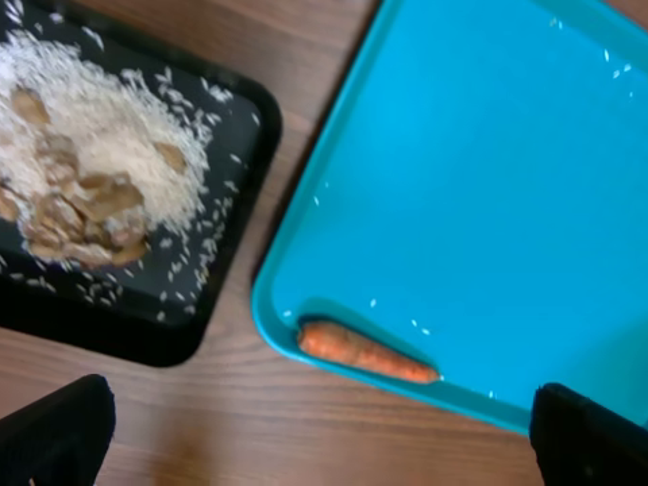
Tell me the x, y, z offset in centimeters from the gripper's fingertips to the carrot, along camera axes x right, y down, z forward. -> (0.5, 3.5, 21.4)
